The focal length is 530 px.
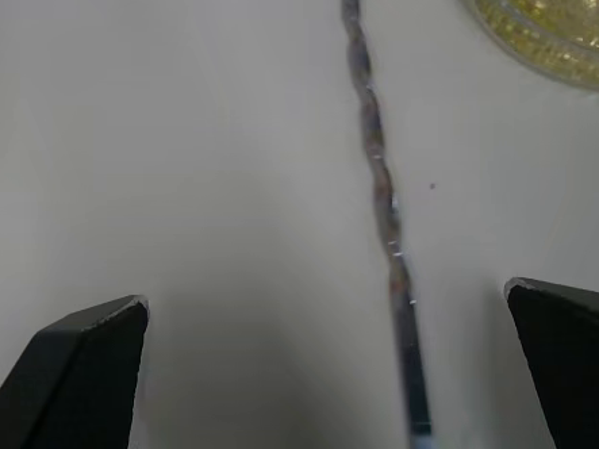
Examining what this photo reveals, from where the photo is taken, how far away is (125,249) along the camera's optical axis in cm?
11.8

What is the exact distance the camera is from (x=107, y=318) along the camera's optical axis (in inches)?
3.18

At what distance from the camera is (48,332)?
7.2 centimetres

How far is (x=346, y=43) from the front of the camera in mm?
147

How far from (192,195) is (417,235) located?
5.2cm

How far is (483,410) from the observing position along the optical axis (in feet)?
0.33

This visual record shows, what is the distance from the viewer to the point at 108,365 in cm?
7.7

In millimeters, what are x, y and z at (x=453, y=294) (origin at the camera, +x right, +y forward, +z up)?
(32, 113, -15)

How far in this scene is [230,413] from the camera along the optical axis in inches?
3.98

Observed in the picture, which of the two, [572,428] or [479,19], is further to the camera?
[479,19]

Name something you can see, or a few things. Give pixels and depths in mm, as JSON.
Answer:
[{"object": "long spoon", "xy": [384, 188], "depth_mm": 125}]

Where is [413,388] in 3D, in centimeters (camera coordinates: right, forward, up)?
(2.2, 10.4, -3.2)

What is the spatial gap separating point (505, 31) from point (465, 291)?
0.07 metres

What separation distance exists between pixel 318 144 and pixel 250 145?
0.054 ft

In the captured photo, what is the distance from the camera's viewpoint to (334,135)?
0.434ft

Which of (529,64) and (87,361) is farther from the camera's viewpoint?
(529,64)

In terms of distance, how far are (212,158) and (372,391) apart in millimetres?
65

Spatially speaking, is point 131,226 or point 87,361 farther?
point 131,226
